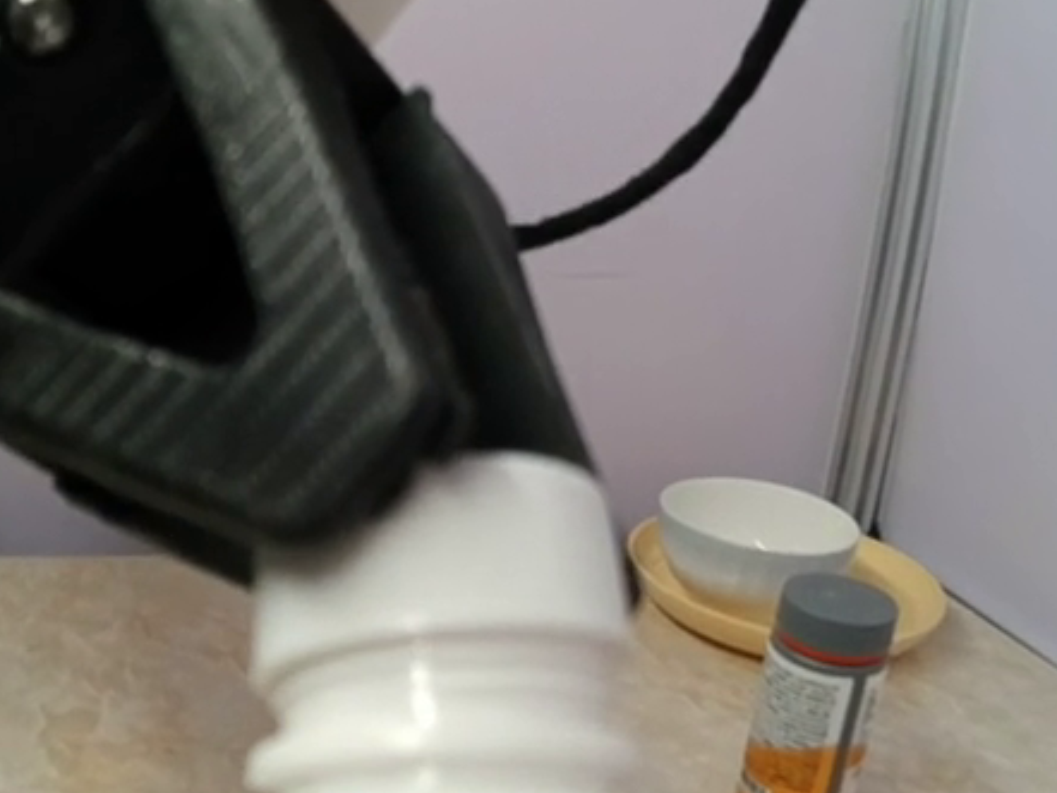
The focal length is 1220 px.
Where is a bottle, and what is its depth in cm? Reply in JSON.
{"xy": [835, 624], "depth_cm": 48.0}
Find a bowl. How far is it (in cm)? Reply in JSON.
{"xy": [734, 547], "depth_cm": 65.7}
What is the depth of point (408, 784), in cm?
7.1
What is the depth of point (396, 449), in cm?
7.8
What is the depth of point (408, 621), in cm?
7.6
